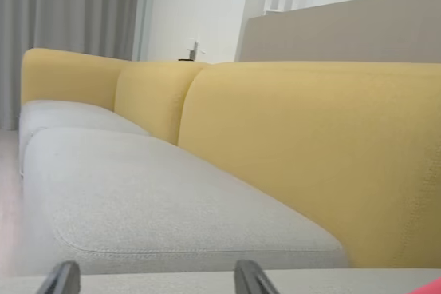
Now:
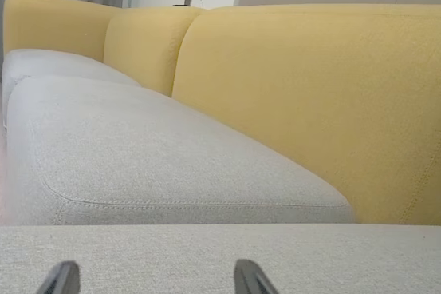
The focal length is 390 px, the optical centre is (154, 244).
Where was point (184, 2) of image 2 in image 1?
[189, 56]
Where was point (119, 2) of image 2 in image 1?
[129, 54]
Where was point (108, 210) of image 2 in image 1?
[114, 259]
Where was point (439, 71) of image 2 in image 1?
[418, 126]
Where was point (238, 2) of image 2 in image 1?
[239, 57]
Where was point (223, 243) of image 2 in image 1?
[215, 290]
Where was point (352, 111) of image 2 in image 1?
[342, 161]
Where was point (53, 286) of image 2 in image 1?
on the gripper
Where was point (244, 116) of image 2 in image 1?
[244, 163]
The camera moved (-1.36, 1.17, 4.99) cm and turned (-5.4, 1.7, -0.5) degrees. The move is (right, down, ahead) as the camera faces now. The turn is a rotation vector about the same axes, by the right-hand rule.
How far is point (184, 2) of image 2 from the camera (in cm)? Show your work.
Same point in image 1: (189, 56)
Lens distortion: small
With the camera's turn undone = (189, 56) rotated by (5.4, -1.7, 0.5) degrees = (181, 9)
Shift in y = 9 − 2 = 7 px, too small to triangulate
Depth by eye ≈ 211.3 cm
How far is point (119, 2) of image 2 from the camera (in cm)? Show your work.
Same point in image 1: (129, 54)
Lens distortion: small
With the camera's turn undone = (129, 54) rotated by (5.4, -1.7, 0.5) degrees = (118, 5)
Shift in y = 5 − 2 = 3 px, too small to triangulate
Depth by eye ≈ 324.2 cm
